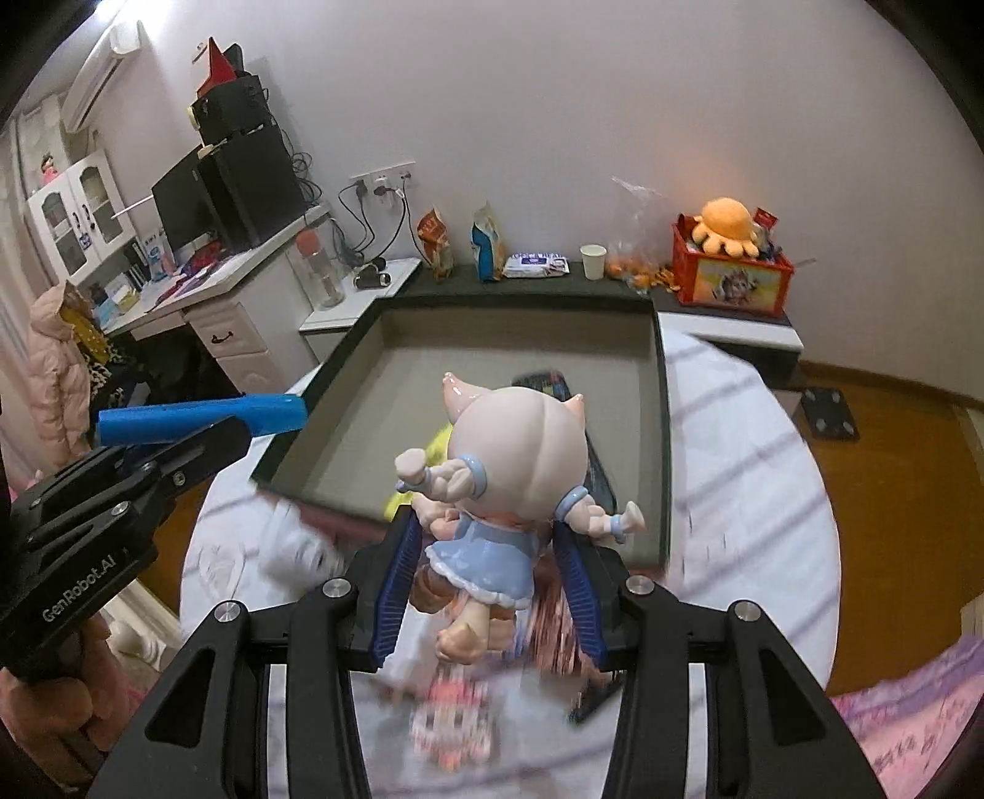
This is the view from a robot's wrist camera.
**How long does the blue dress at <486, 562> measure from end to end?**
It comes to about 2.9 cm.

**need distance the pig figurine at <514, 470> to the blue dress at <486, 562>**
Somewhere around 2.6 cm.

